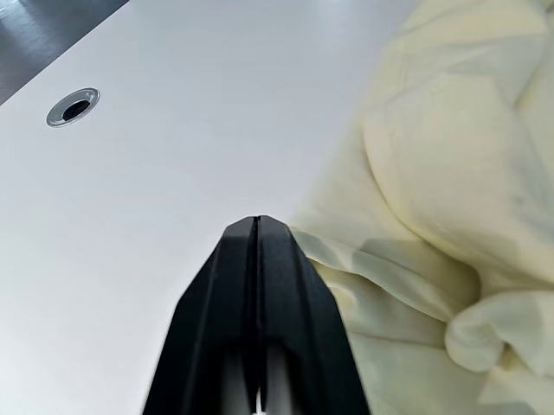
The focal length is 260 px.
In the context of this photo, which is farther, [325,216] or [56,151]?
[56,151]

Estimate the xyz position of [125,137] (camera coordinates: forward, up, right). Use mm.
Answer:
(244, 76, -139)

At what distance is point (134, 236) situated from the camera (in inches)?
7.00

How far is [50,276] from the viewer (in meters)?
0.176

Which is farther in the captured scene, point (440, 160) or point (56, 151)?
point (56, 151)

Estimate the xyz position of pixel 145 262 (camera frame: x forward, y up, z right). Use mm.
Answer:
(165, -27, -81)

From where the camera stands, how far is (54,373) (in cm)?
13.9

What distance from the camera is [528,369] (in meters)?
0.088

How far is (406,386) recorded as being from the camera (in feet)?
0.316

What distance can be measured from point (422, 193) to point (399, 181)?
0.014 metres

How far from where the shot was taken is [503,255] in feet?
0.308

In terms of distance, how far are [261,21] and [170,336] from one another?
1.181ft

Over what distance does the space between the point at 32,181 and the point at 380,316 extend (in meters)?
0.309

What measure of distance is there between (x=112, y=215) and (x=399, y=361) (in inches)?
7.87

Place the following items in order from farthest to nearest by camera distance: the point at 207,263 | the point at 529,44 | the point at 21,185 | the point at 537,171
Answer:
the point at 21,185 > the point at 529,44 > the point at 537,171 > the point at 207,263

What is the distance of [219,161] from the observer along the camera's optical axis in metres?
0.198

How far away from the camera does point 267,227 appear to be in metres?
0.081

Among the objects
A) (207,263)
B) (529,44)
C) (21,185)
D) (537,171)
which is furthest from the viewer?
(21,185)

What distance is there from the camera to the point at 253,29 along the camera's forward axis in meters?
0.301

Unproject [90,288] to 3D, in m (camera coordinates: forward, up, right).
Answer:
(0.163, -0.043, -0.115)

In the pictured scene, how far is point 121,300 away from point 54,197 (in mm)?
135

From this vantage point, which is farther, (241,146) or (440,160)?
(241,146)

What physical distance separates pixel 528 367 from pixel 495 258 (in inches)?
1.47
